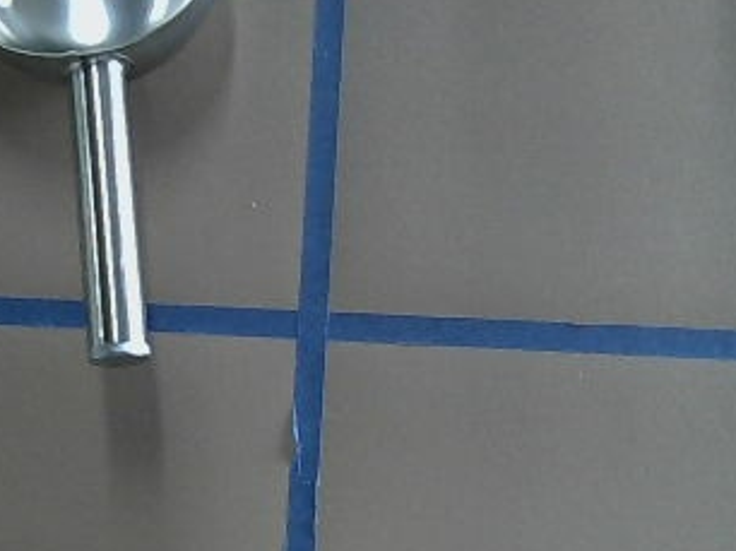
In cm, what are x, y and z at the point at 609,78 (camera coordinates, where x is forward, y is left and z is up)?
(39.9, -8.1, 6.7)

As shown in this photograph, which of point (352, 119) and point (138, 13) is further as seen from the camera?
point (352, 119)

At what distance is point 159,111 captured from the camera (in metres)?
0.387

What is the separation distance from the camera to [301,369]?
0.379m

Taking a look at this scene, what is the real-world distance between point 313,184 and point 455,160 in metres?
0.049

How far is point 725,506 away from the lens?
1.253 ft

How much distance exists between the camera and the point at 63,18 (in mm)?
363

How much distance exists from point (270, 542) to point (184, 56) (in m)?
0.171

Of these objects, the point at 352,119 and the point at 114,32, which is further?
the point at 352,119

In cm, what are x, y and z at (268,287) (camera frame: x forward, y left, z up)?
(38.1, 3.4, -0.4)

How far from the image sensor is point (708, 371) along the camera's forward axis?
1.272 ft

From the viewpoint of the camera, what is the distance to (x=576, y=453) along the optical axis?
381 mm

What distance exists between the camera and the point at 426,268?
15.20 inches

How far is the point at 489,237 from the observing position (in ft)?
1.276

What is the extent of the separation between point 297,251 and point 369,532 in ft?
0.324

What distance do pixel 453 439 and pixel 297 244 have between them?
3.34 inches

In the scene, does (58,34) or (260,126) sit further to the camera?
(260,126)

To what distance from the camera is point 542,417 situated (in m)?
0.382

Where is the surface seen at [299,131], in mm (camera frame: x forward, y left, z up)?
(390, 24, 50)

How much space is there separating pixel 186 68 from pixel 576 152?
137 millimetres

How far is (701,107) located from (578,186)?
4.9 cm
